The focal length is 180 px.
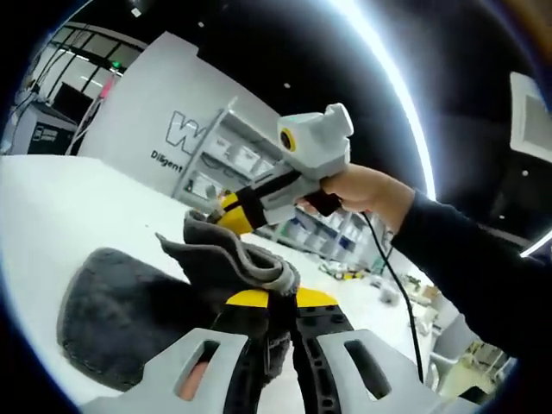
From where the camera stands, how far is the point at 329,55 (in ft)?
5.44

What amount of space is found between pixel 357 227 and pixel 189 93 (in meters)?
4.92

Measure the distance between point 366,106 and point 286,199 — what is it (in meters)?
2.84

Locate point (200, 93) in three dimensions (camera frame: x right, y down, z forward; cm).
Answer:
(-120.3, -172.6, 223.3)

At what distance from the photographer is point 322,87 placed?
2.23 meters

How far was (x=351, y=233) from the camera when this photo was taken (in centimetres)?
419.0

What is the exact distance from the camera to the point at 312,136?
0.20 metres

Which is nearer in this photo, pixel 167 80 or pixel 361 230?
pixel 167 80

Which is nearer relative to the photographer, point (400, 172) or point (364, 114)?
point (364, 114)

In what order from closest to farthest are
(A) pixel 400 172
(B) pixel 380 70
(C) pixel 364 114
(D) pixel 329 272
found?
(D) pixel 329 272
(B) pixel 380 70
(C) pixel 364 114
(A) pixel 400 172

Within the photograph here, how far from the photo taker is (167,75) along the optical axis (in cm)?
181.0

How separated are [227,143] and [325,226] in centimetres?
304.7

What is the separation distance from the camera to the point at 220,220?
220mm

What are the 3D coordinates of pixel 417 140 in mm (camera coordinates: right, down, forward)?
(1875, -892, 1824)

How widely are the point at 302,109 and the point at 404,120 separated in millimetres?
1728

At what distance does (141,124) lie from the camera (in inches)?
72.01

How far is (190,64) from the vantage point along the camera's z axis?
6.389ft
